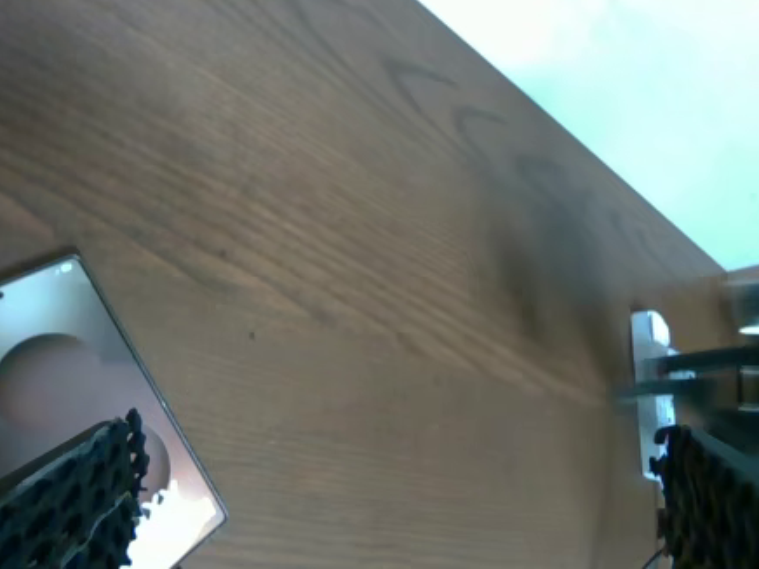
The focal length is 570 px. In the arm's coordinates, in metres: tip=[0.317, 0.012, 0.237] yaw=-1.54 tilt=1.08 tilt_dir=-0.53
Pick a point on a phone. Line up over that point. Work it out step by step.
Phone: at (21, 357)
Going straight down, the gripper lands at: (31, 469)
Offset right in the picture ≈ -0.018 m
Offset up in the picture ≈ 0.047 m
Picture right, in the arm's axes = (cos(yaw), sin(yaw)) = (cos(-1.54), sin(-1.54)) = (0.031, -1.000)
Picture up, in the arm's axes = (-sin(yaw), cos(yaw)) = (1.000, 0.031)
Move = offset right * picture right + offset up * picture up = -0.018 * (0.031, -1.000) + 0.047 * (1.000, 0.031) = (0.046, 0.019) m
Target = tip + move = (0.317, 0.012) + (0.046, 0.019) = (0.363, 0.031) m
Length of the move = sqrt(0.046^2 + 0.019^2) = 0.050 m
Lined up already (within 0.02 m)? 0.050 >= 0.02, so no
